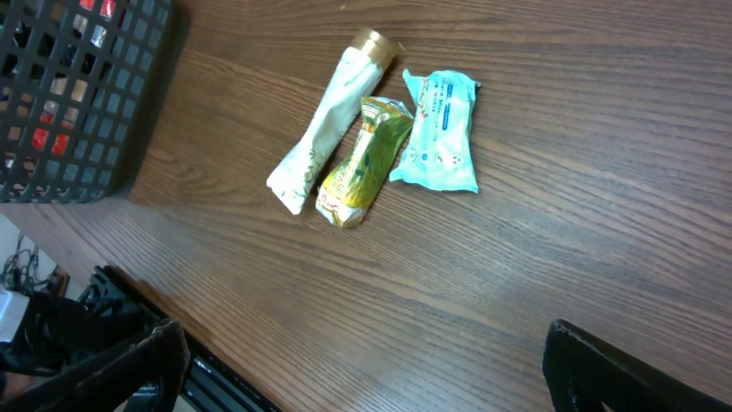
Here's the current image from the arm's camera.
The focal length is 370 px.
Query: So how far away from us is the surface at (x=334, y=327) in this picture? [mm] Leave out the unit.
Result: 413
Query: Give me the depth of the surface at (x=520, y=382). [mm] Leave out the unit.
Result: 329
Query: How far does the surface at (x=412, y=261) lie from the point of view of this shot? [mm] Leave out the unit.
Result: 385
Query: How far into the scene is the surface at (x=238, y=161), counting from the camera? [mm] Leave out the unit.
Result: 501
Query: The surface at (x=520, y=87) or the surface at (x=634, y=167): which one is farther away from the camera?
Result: surface at (x=520, y=87)
